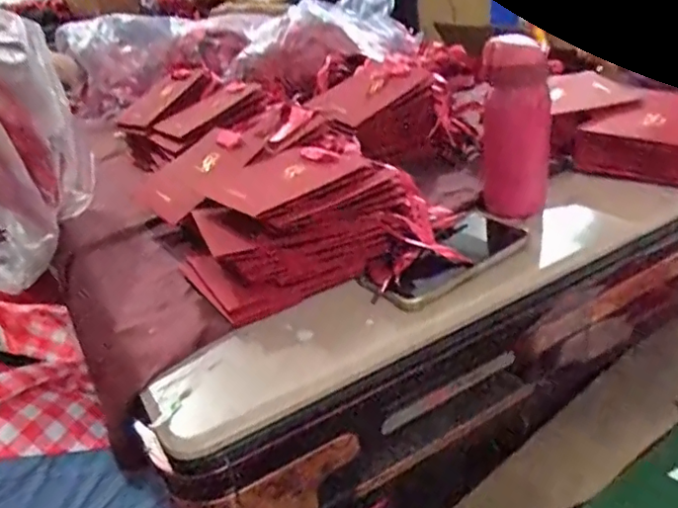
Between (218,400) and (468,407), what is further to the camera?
(468,407)

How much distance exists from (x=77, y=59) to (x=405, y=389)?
933 millimetres

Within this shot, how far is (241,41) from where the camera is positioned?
1183 mm

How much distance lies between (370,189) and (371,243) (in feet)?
0.171

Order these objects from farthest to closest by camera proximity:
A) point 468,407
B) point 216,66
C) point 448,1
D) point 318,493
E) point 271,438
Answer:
1. point 448,1
2. point 216,66
3. point 468,407
4. point 318,493
5. point 271,438

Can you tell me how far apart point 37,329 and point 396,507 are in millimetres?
582

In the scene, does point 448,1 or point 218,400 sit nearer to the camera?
point 218,400

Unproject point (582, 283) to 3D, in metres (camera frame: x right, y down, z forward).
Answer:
(0.230, 0.028, 0.548)

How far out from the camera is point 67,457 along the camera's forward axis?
2.091ft

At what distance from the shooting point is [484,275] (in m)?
0.527

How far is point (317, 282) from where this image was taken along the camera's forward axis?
0.543 m

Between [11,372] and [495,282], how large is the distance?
1.750ft

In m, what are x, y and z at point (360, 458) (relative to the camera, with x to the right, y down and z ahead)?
(0.017, 0.166, 0.471)

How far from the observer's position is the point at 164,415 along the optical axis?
1.354ft

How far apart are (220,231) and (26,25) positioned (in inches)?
13.79

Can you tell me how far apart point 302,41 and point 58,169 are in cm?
53.2

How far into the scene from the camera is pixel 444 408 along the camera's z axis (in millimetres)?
511

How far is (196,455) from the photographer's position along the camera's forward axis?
15.76 inches

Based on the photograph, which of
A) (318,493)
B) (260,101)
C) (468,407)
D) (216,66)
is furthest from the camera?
(216,66)

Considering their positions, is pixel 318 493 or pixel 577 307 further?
pixel 577 307

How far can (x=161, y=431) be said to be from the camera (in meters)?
0.405

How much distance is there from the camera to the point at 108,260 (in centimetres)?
64.9

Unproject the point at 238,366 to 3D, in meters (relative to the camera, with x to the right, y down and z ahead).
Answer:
(-0.079, 0.088, 0.457)
